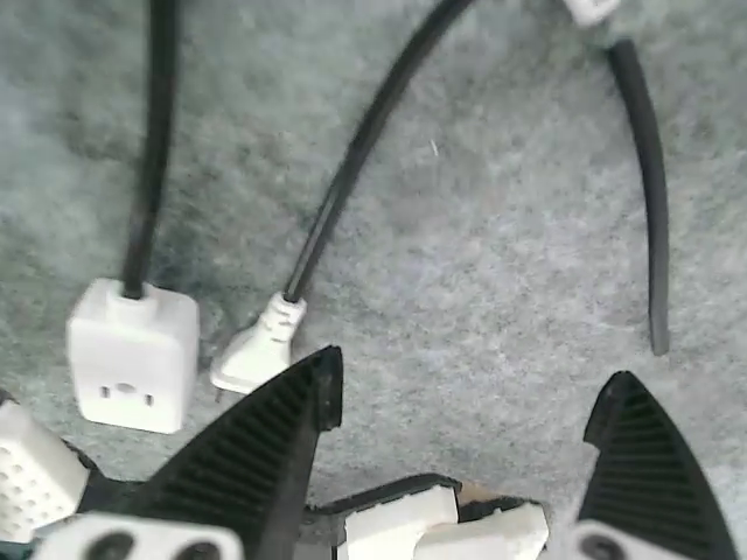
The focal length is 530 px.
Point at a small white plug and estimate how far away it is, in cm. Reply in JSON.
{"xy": [258, 355], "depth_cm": 14.9}
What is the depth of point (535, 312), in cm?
16.6
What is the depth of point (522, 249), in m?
0.152
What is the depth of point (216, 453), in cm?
9.3
